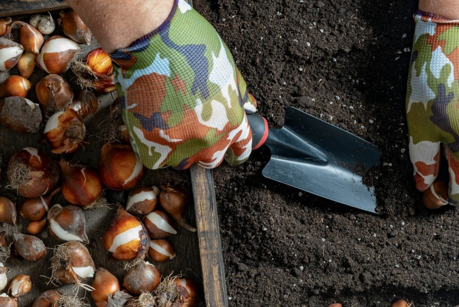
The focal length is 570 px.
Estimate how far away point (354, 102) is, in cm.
62.3
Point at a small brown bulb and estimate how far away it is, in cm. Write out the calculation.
Position in the image: (176, 203)
Edge pixels: (168, 186), (189, 230)
Size in pixels = sqrt((189 - 168)**2 + (230 - 186)**2) = 49 px
Actual size ~ 5.0 cm
Depth = focal length * actual size / size in pixels = 570 * 5.0 / 49 = 58.2 cm
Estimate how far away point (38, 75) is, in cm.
58.8
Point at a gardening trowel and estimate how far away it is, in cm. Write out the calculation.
Position in the image: (318, 158)
Edge pixels: (247, 116), (373, 187)
Size in pixels = sqrt((373 - 247)**2 + (187 - 116)**2) = 145 px
Actual size ~ 15.4 cm
Depth = focal length * actual size / size in pixels = 570 * 15.4 / 145 = 60.5 cm
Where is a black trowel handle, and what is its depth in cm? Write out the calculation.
Position in the image: (258, 130)
Edge pixels: (256, 115), (260, 146)
Size in pixels = sqrt((260 - 256)**2 + (146 - 115)**2) = 31 px
Actual size ~ 3.1 cm
Depth = focal length * actual size / size in pixels = 570 * 3.1 / 31 = 57.0 cm
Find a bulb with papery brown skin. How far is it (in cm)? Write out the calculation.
Position in the image: (126, 237)
Edge pixels: (118, 204), (133, 258)
Size in pixels = sqrt((133 - 118)**2 + (258 - 204)**2) = 56 px
Actual size ~ 5.6 cm
Depth = focal length * actual size / size in pixels = 570 * 5.6 / 56 = 57.0 cm
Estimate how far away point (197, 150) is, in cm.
52.3
